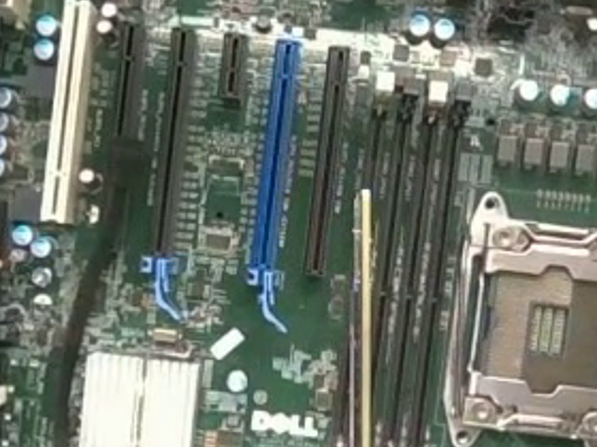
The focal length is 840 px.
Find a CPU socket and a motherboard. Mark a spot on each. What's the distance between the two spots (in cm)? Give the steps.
CPU socket: pixel (546, 328), depth ≈ 33.6 cm
Motherboard: pixel (512, 98), depth ≈ 33.6 cm
Gap in the image plane ≈ 9.3 cm
Depth gap = 33.6 - 33.6 = 0.0 cm
Straight-line distance = √(gap in the image plane² + depth gap²) = √(9.3² + 0.0²) = 9.3 cm
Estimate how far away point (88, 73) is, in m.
0.329
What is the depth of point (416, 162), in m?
0.334
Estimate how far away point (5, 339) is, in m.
0.336
